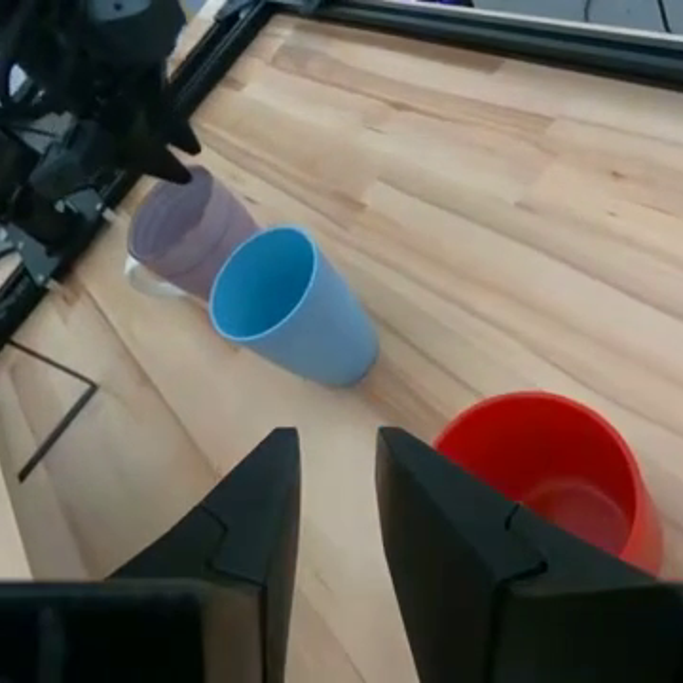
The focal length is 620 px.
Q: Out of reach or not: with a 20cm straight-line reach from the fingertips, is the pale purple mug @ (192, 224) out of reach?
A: yep
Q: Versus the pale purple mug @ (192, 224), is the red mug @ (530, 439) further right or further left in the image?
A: right
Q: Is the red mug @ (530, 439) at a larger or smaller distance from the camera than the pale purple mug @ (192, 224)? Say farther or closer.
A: closer
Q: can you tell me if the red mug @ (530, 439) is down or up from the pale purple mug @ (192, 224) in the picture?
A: down
